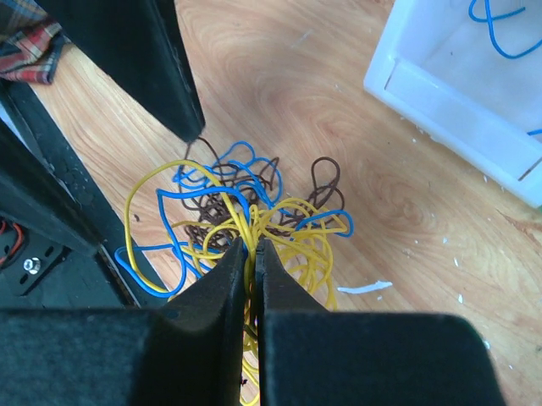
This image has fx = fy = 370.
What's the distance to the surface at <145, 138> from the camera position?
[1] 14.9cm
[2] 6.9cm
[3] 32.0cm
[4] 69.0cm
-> 3
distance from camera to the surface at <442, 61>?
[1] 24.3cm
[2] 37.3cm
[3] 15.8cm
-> 1
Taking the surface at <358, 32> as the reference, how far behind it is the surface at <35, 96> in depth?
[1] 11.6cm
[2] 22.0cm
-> 1
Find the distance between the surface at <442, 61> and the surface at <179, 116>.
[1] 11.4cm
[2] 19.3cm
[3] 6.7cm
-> 2
